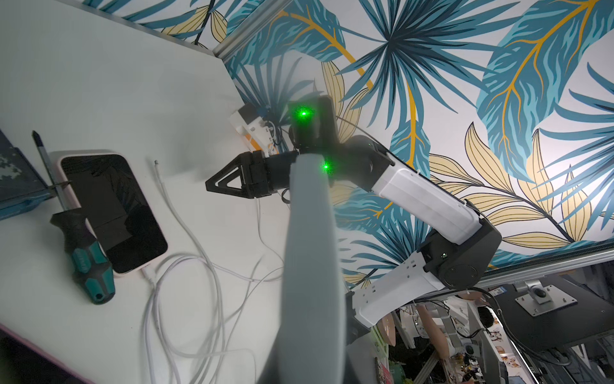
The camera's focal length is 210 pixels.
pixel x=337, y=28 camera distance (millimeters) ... 618
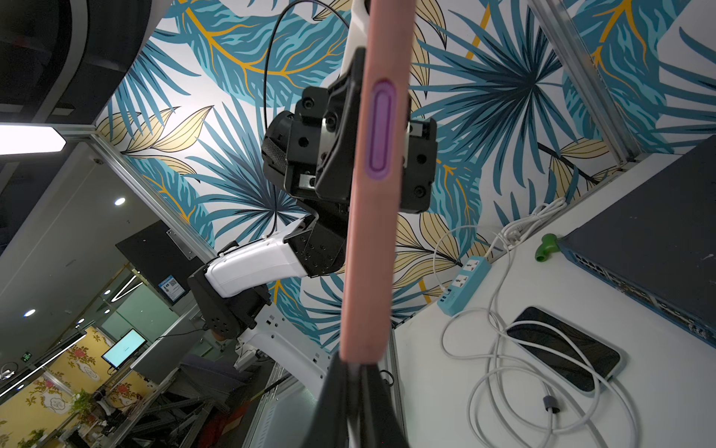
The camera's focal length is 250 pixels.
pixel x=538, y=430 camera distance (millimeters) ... 343
